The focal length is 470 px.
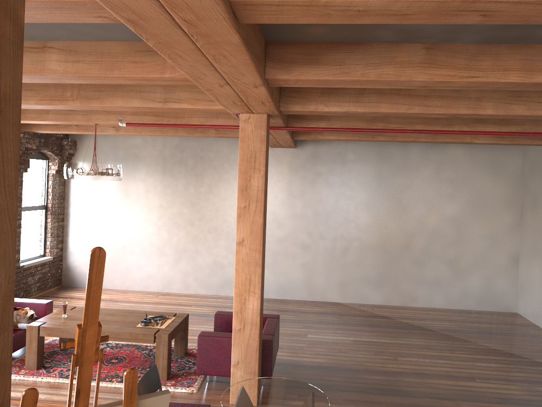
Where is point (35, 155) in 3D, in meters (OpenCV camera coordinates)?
(-4.61, -0.51, 9.19)

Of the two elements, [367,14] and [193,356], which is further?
[193,356]

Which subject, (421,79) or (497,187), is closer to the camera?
(421,79)

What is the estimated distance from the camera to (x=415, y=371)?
6.05m

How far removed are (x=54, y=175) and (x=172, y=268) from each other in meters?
3.10

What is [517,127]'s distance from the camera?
610cm

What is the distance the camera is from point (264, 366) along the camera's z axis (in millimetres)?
5253

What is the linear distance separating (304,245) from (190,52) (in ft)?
23.8

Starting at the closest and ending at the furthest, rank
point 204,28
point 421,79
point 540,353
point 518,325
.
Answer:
point 204,28 → point 421,79 → point 540,353 → point 518,325

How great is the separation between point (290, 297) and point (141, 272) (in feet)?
10.4

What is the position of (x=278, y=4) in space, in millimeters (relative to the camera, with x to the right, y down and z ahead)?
(31, -762, 2019)

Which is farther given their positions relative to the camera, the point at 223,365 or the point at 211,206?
the point at 211,206

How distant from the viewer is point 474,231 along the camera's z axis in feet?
30.3

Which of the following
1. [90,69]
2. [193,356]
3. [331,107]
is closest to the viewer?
[90,69]

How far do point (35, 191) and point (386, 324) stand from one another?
23.4 feet

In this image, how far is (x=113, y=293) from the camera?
9.57 metres

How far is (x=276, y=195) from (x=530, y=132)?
5111 mm

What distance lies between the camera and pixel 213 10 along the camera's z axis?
201 cm

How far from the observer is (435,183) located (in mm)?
9312

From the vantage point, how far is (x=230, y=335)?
17.6 ft

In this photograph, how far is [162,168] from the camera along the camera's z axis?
387 inches

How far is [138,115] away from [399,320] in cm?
565

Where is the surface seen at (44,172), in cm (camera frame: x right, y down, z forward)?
(-463, -19, 959)
